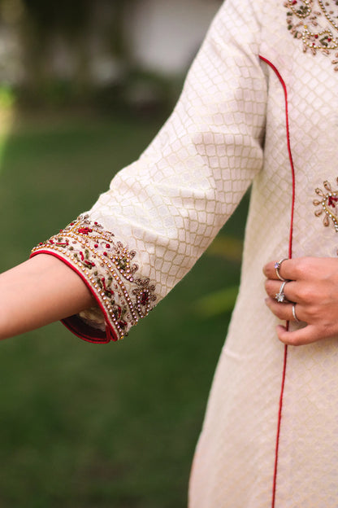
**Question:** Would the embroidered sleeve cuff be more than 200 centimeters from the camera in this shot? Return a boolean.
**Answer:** False

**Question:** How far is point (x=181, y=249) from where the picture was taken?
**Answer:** 84.2 centimeters

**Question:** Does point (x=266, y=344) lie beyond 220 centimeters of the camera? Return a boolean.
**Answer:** False

